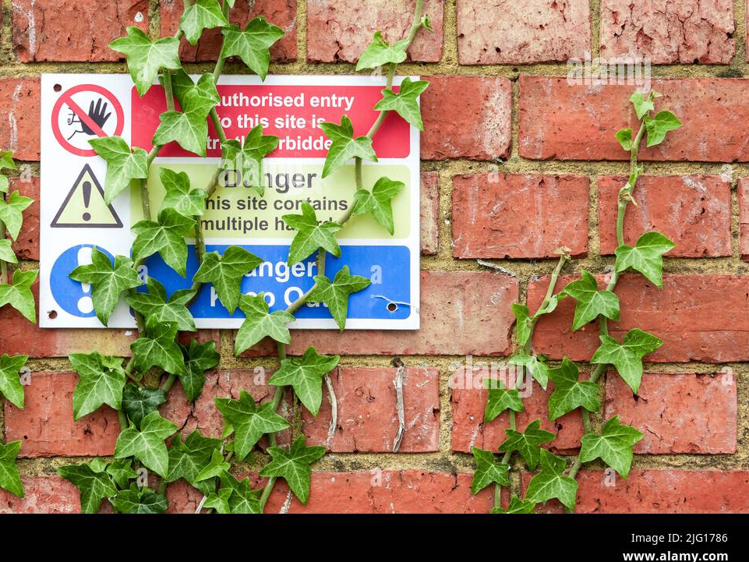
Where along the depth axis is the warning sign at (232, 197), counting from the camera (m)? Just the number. 0.779
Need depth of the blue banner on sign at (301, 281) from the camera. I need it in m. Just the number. 0.779
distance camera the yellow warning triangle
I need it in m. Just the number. 0.776
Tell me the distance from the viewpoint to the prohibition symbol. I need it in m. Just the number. 0.776
